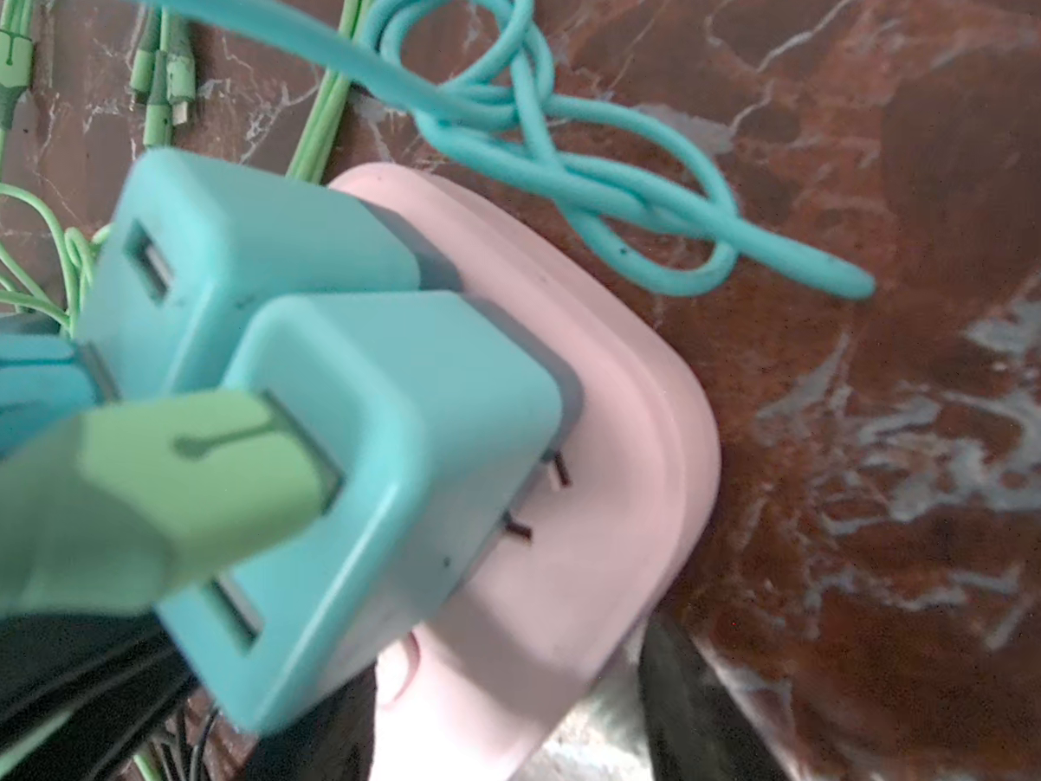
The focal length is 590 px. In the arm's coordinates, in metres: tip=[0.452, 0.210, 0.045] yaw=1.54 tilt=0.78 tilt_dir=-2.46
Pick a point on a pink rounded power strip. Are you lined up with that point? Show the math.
Pink rounded power strip: pixel (495, 667)
Going straight down, the gripper lands at: (503, 636)
Gap right in the image ≈ -0.002 m
Gap up in the image ≈ -0.005 m
Image right, in the arm's axes = (cos(yaw), sin(yaw)) = (cos(1.54), sin(1.54)) = (0.031, 1.000)
Image up, in the arm's axes = (-sin(yaw), cos(yaw)) = (-1.000, 0.031)
Move = gap right × image right + gap up × image up = -0.002 × (0.031, 1.000) + (-0.005) × (-1.000, 0.031) = (0.005, -0.002) m
Target = tip + move = (0.452, 0.210) + (0.005, -0.002) = (0.457, 0.208) m
Distance to move = √(0.005² + (-0.002)²) = 0.005 m
Lined up (within 0.02 m)? 0.005 < 0.02, so yes
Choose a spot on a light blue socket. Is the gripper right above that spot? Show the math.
Light blue socket: pixel (287, 627)
Going straight down, the gripper lands at: (503, 636)
Gap right in the image ≈ 0.003 m
Gap up in the image ≈ 0.017 m
Image right, in the arm's axes = (cos(yaw), sin(yaw)) = (cos(1.54), sin(1.54)) = (0.031, 1.000)
Image up, in the arm's axes = (-sin(yaw), cos(yaw)) = (-1.000, 0.031)
Move = gap right × image right + gap up × image up = 0.003 × (0.031, 1.000) + 0.017 × (-1.000, 0.031) = (-0.017, 0.004) m
Target = tip + move = (0.452, 0.210) + (-0.017, 0.004) = (0.435, 0.214) m
Distance to move = √((-0.017)² + 0.004²) = 0.017 m
Lined up (within 0.02 m)? 0.017 < 0.02, so yes
